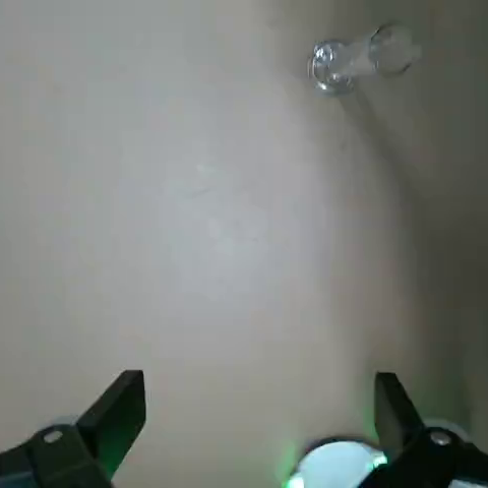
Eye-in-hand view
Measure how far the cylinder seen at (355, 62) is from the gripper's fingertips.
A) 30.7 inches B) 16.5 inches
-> B)
